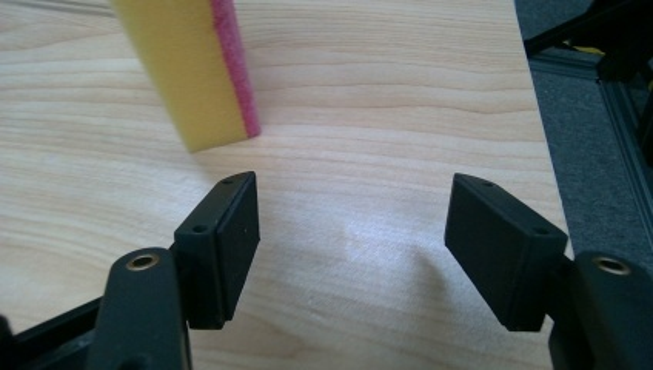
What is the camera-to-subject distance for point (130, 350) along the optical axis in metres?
0.046

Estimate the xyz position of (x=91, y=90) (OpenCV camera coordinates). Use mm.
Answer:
(-113, -46, 160)

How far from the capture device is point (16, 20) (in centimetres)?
19.1

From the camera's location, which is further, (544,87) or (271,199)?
(544,87)

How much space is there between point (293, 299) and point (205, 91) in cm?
7.6

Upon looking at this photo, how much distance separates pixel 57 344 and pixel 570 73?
4.640 ft

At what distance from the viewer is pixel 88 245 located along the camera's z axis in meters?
0.119

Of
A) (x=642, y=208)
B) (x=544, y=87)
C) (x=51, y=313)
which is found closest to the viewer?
(x=51, y=313)

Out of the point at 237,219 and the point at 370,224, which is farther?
the point at 370,224

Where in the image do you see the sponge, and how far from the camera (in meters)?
(188, 70), 0.107 meters

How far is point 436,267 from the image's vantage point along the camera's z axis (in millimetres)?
113

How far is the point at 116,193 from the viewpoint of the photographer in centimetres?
13.0

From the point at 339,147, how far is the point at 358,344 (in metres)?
0.075

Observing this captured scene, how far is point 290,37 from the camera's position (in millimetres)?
180

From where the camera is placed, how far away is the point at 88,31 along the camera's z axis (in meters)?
0.185

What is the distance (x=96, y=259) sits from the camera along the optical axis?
116mm

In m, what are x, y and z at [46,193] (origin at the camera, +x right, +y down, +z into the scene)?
(-0.109, 0.003, 0.130)

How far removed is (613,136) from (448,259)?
1181 mm
